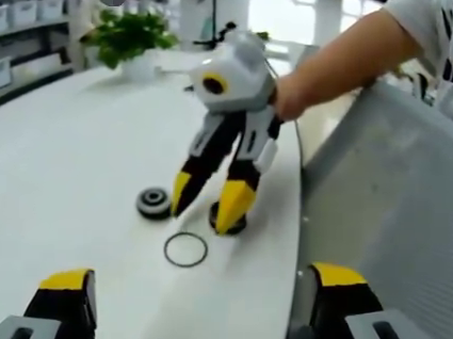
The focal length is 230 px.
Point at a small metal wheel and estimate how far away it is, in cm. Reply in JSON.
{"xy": [152, 199], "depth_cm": 25.4}
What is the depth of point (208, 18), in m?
1.797
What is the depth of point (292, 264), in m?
0.201
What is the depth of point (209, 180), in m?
0.314
